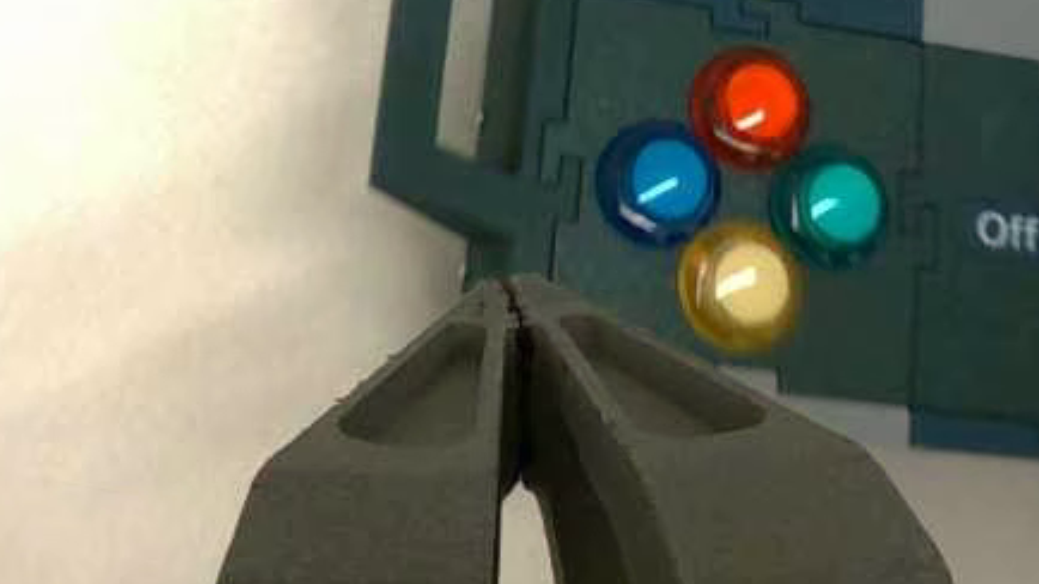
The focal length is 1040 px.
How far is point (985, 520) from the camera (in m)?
0.355
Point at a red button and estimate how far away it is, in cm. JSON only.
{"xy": [752, 106], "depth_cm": 26.7}
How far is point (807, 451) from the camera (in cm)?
8.4
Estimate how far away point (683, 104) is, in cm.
27.3
